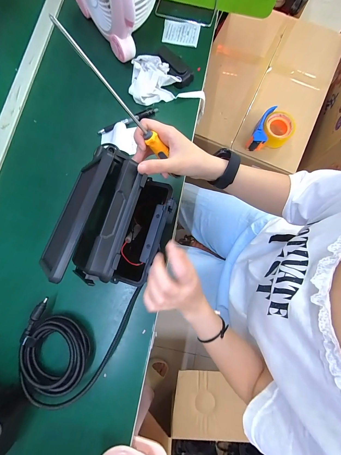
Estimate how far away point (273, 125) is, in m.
0.634
